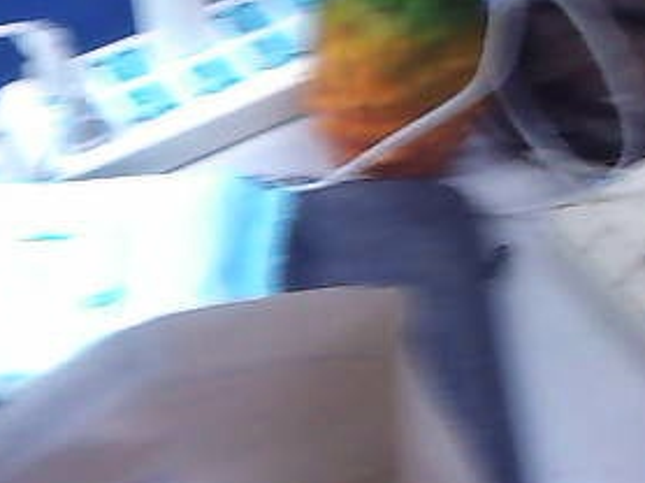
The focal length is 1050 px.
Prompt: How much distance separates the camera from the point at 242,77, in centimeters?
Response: approx. 63.5 cm

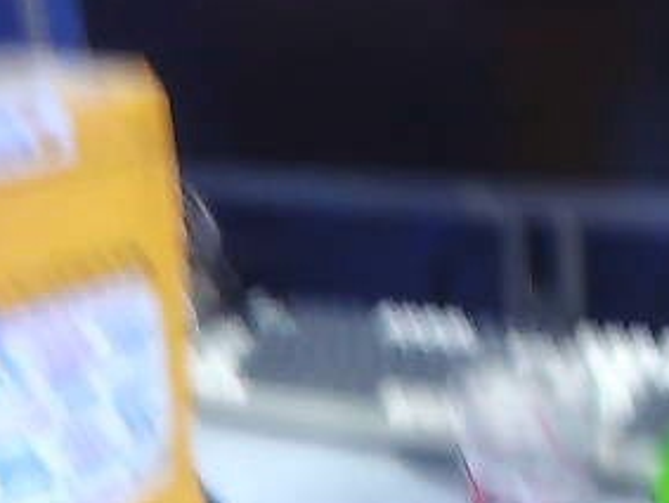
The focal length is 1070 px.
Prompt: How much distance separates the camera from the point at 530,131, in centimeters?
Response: approx. 65.9 cm

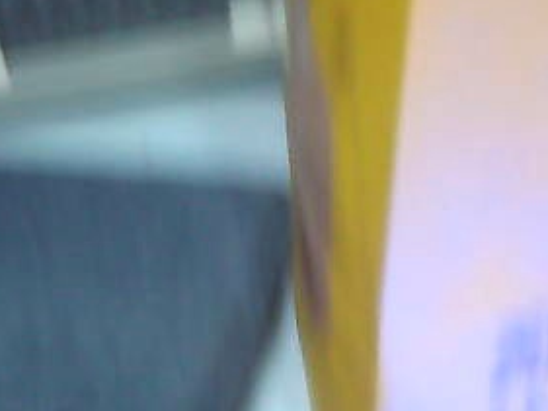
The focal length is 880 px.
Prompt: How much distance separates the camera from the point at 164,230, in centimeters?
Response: approx. 34.8 cm

